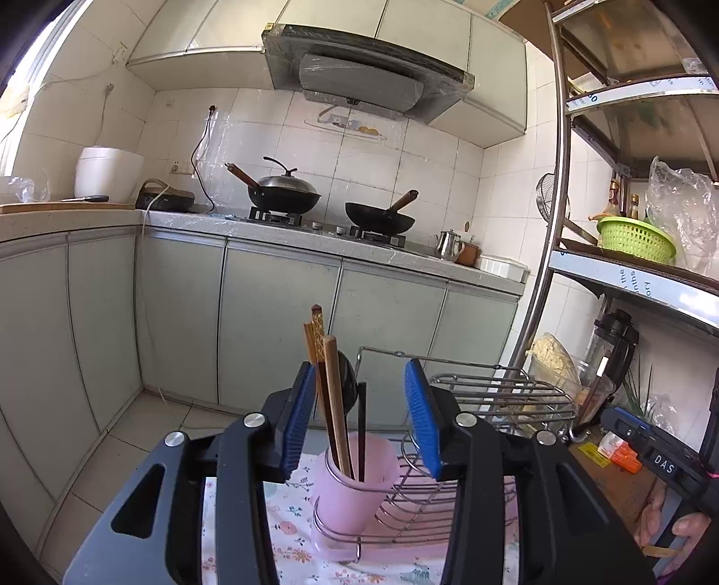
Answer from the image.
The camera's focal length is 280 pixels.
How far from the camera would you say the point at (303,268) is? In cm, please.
88.4 centimeters
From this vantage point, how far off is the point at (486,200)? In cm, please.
139.1 centimeters
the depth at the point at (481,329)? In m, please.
1.063 meters
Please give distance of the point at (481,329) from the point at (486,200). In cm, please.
78.9 centimeters
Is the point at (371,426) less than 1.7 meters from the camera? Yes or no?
Yes
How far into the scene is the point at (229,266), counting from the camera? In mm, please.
839 millimeters
